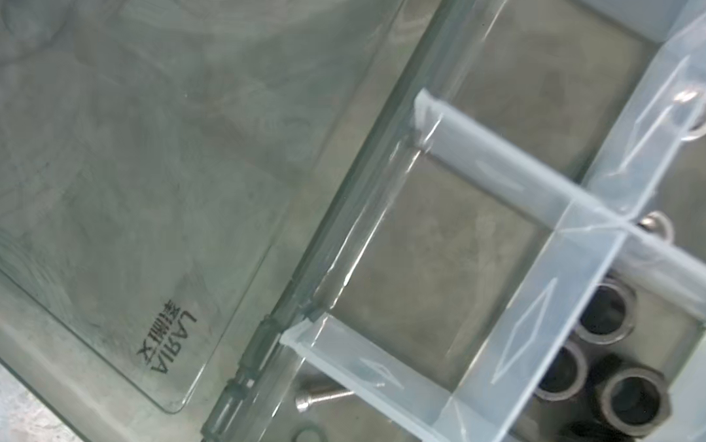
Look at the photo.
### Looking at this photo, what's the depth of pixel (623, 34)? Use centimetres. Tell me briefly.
Pixel (623, 34) has a depth from the camera of 16.0 cm.

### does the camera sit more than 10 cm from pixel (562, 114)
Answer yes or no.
yes

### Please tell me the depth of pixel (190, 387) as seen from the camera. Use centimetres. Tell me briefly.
Pixel (190, 387) is at a depth of 17.8 cm.

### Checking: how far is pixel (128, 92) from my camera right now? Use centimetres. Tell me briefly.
The camera sees pixel (128, 92) at a depth of 18.8 cm.

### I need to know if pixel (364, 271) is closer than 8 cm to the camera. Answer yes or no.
no

